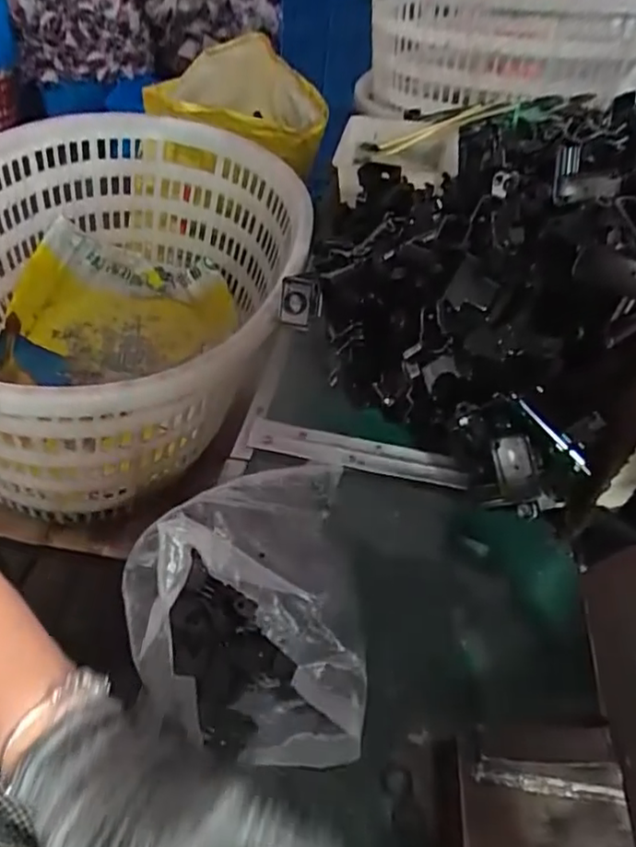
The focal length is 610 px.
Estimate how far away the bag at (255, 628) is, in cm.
39.8
